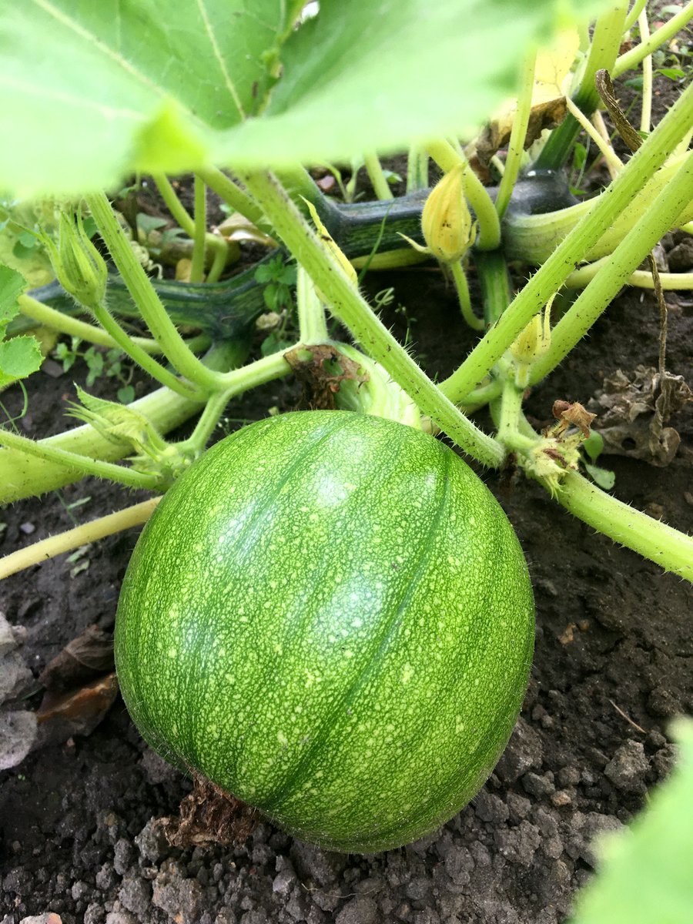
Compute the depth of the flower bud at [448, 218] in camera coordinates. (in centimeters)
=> 55.7
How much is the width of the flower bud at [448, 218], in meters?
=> 0.029
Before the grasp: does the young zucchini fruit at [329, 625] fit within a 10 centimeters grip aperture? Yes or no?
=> no
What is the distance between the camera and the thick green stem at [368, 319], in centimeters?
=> 44.7
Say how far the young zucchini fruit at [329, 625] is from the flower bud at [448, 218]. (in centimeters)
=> 23.5
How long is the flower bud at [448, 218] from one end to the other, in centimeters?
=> 5.2
